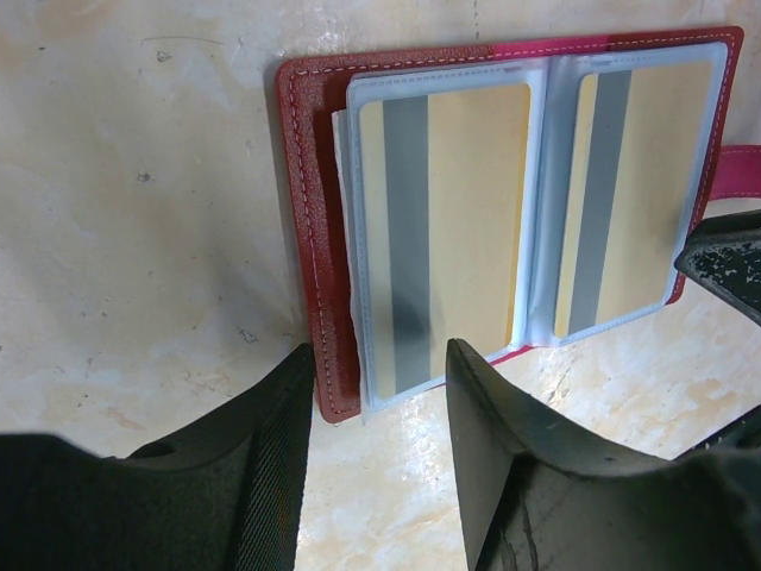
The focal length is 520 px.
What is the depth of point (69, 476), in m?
0.03
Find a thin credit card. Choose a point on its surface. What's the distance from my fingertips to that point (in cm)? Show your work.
Where the fingertips would meet: pixel (383, 352), depth ≈ 14.9 cm
Thin credit card: pixel (642, 104), depth ≈ 15.6 cm
Forward = object depth - fingertip depth = 15.6 - 14.9 = 0.7 cm
Right of the fingertips ≈ 7.9 cm
Down from the fingertips ≈ -7.5 cm
Distance = √(forward² + right² + down²) = √(0.7² + 7.9² + (-7.5)²) = 10.9 cm
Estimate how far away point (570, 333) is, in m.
0.18
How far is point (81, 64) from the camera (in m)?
0.10
